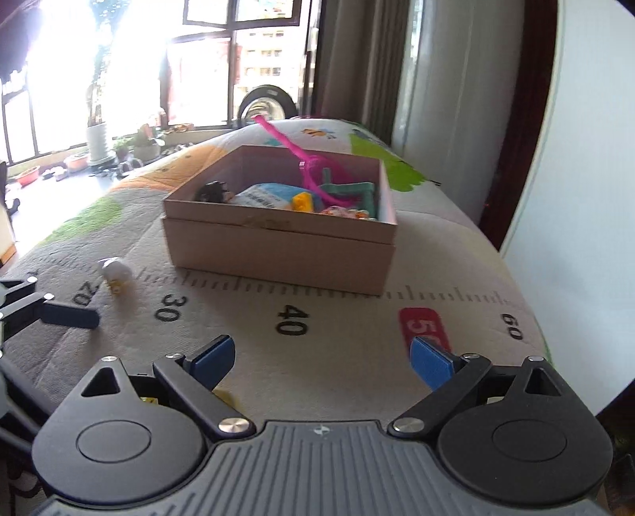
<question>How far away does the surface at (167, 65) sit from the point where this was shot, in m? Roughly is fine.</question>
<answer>2.04 m</answer>
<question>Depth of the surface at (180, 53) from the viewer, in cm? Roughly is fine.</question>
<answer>201 cm</answer>
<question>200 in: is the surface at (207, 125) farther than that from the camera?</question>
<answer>no</answer>
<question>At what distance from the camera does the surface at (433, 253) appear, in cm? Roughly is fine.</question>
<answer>31 cm</answer>
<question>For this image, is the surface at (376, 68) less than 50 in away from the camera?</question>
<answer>yes</answer>
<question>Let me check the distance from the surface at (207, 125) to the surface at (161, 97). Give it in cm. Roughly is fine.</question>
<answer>57 cm</answer>
